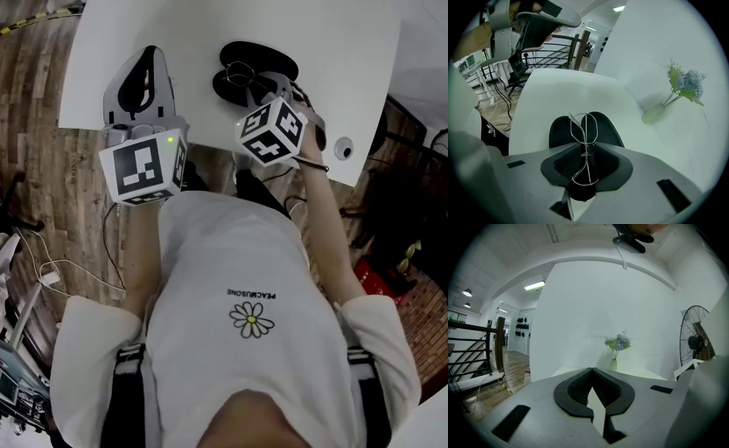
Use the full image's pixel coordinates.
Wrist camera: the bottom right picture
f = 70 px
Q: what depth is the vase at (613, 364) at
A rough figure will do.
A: Around 43 cm.
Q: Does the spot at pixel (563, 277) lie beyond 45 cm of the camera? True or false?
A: True.
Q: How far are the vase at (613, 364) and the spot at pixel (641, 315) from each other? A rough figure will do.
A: I get 55 cm.
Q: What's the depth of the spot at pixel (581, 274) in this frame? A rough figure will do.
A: It's roughly 60 cm from the lens.
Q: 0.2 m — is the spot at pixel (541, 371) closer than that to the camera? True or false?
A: False.
